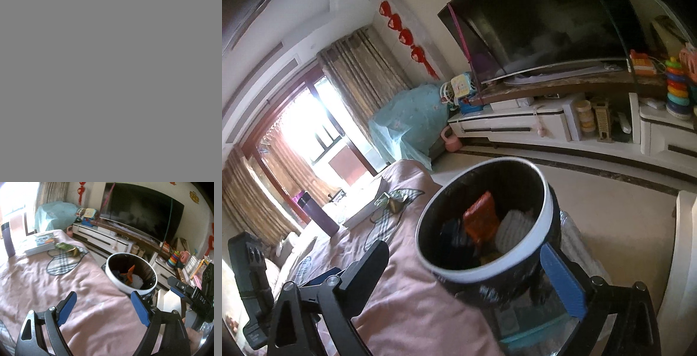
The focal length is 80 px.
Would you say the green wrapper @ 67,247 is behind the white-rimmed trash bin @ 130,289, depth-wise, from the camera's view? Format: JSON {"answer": true}
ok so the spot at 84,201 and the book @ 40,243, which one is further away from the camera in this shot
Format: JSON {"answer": "spot at 84,201"}
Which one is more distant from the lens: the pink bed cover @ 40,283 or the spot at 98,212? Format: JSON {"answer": "spot at 98,212"}
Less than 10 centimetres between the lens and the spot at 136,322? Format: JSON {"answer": false}
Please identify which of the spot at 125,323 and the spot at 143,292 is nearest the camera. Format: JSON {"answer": "spot at 125,323"}
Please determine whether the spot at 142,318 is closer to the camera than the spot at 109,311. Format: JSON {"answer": true}
